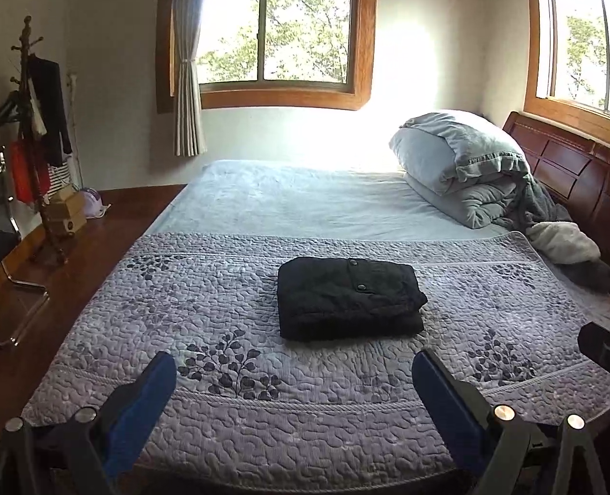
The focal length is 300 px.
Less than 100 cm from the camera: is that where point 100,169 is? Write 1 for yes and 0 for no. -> 0
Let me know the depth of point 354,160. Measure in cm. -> 230.1
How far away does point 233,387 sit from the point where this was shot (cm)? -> 47.3
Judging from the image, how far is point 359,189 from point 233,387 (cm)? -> 120.8
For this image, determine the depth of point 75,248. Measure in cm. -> 170.6
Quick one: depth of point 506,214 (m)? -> 1.184
